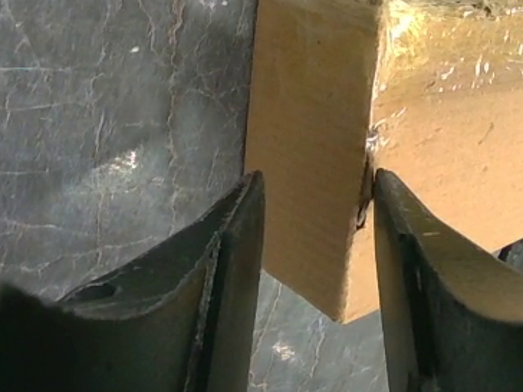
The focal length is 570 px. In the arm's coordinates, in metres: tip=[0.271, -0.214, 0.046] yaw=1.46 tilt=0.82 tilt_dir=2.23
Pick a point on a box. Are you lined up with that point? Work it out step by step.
Box: at (499, 105)
Spot straight below the gripper: (297, 173)
Offset right in the picture ≈ 0.069 m
Offset up in the picture ≈ 0.009 m
Picture right, in the arm's axes = (cos(yaw), sin(yaw)) = (cos(1.46), sin(1.46)) = (0.111, 0.994)
Picture up, in the arm's axes = (-sin(yaw), cos(yaw)) = (-0.994, 0.111)
Move = offset right × picture right + offset up × picture up = 0.069 × (0.111, 0.994) + 0.009 × (-0.994, 0.111) = (-0.001, 0.070) m
New position = tip + move = (0.271, -0.214) + (-0.001, 0.070) = (0.270, -0.144) m
Length of the move = √((-0.001)² + 0.070²) = 0.070 m
Lined up (within 0.02 m)? 0.070 ≥ 0.02, so no
